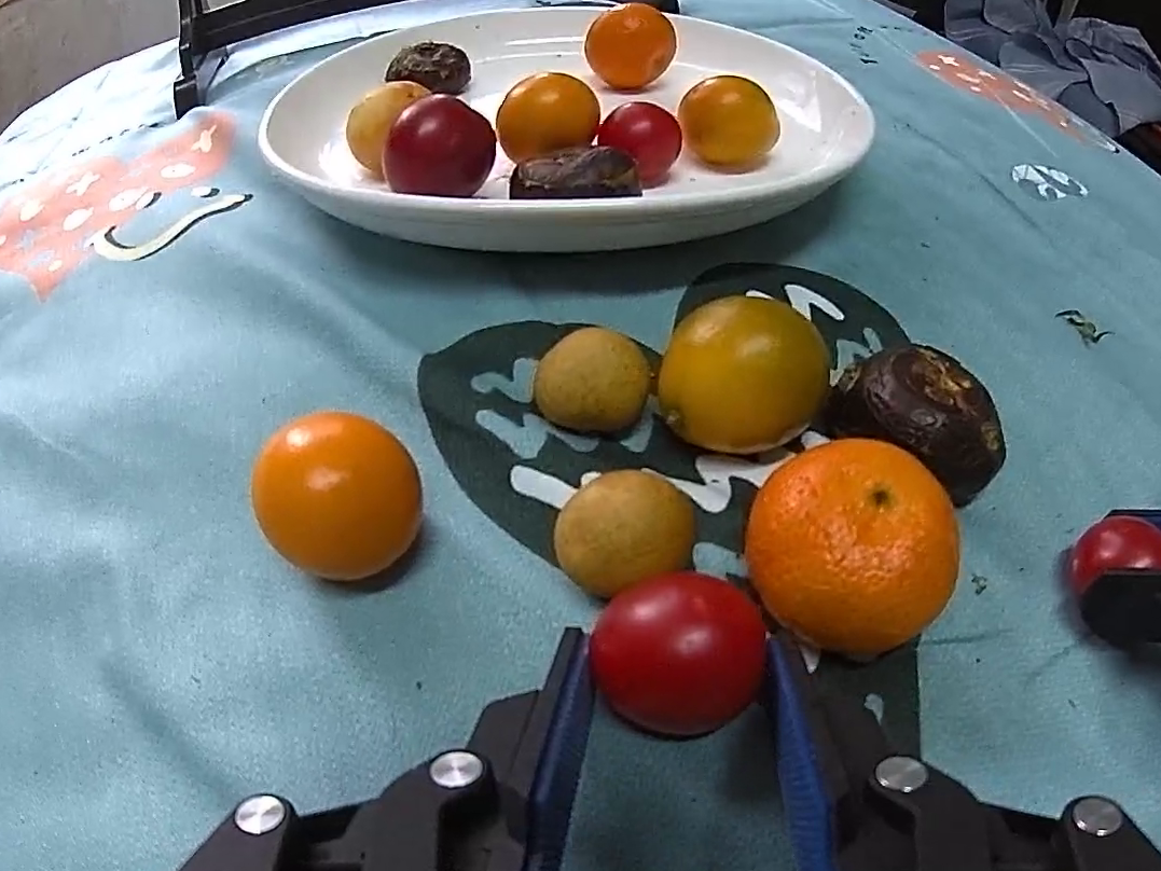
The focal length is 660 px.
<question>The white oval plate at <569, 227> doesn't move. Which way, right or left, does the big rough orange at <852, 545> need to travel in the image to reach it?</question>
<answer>Left</answer>
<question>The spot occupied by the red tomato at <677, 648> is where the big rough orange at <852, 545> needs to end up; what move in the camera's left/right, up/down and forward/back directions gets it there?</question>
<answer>Left 31 millimetres; down 16 millimetres; back 9 millimetres</answer>
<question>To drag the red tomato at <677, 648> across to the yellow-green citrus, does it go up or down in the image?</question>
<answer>Up</answer>
